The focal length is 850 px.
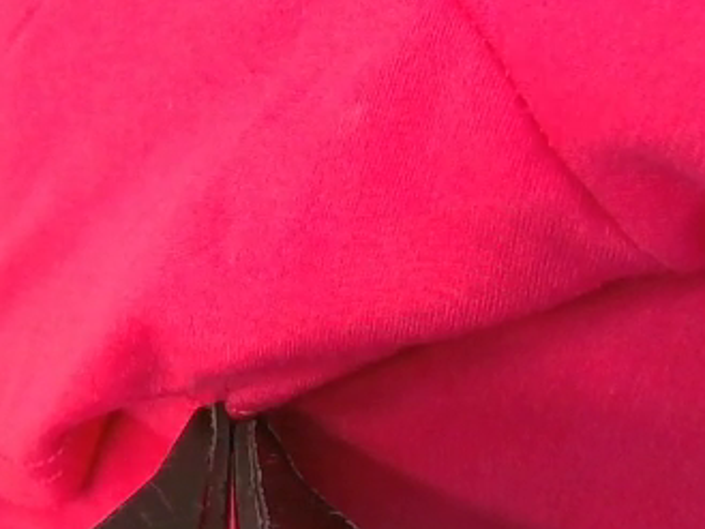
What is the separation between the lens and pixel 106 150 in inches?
5.95

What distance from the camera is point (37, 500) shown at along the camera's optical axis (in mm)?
172

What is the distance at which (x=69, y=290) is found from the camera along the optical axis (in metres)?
0.152

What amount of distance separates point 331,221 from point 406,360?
25 mm

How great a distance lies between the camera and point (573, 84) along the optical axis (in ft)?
0.338

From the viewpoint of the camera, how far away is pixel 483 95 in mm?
109

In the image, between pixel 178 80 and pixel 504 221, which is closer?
pixel 504 221

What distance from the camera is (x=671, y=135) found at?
0.095 metres

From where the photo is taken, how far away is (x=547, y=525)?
0.383 ft

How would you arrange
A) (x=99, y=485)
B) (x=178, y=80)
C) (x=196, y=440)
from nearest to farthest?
(x=196, y=440)
(x=178, y=80)
(x=99, y=485)

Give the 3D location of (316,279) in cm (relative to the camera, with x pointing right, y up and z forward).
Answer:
(-0.5, -0.2, 11.6)

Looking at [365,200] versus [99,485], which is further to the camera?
[99,485]

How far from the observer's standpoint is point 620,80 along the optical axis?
0.328ft

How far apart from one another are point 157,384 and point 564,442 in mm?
62

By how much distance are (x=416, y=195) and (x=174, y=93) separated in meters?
0.053

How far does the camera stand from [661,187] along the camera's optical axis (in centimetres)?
9.8

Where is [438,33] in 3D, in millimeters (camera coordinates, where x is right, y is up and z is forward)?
(11, 29, 113)

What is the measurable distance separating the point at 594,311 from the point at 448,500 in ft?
0.115

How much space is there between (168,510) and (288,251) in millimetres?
41

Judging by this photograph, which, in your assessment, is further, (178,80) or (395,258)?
(178,80)

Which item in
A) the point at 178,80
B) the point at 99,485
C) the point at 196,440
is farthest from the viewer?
the point at 99,485

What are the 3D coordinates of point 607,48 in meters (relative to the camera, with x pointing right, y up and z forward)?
(0.029, 0.024, 0.102)
